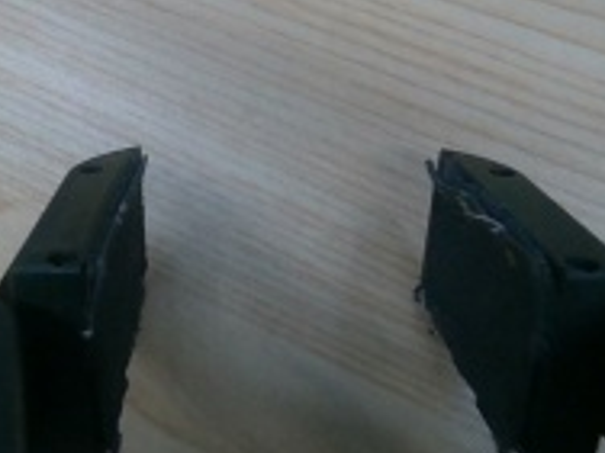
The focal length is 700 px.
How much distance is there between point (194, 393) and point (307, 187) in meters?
0.038

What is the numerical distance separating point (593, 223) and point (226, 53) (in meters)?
0.068

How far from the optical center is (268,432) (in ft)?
0.341

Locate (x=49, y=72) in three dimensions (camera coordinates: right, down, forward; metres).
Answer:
(-0.046, -0.028, 0.121)

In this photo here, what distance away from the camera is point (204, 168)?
11.7cm

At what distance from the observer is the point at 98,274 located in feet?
0.227

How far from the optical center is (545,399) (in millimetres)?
75

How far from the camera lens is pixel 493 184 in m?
0.086

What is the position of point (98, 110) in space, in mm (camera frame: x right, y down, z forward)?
(-36, -20, 119)

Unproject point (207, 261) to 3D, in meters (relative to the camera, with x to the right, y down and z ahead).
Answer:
(-0.015, 0.006, 0.112)

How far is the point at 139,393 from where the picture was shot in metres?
0.104

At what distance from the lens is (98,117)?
0.388 ft

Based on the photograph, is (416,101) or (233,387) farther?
(416,101)

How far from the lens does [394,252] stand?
11.5 centimetres

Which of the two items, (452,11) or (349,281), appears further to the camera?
(452,11)

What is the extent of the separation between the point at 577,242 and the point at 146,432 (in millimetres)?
64

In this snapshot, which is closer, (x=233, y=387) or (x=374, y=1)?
(x=233, y=387)

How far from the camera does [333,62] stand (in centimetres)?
12.7

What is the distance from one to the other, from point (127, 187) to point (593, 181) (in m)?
0.080

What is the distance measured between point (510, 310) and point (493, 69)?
0.215 feet

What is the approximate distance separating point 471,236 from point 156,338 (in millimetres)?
50
